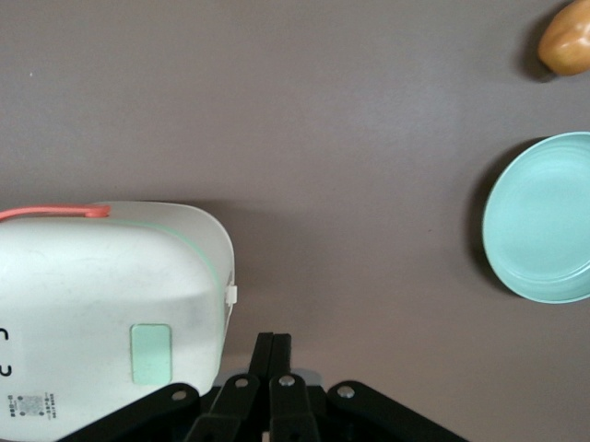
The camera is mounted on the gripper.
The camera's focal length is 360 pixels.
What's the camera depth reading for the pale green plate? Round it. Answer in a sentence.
From the viewpoint of this photo, the pale green plate is 16 inches away.
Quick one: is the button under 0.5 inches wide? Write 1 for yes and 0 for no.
0
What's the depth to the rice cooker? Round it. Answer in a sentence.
Measured from the camera, the rice cooker is 9 inches away.
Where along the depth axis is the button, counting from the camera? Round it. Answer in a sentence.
As far as I can tell, the button is 9 inches from the camera.
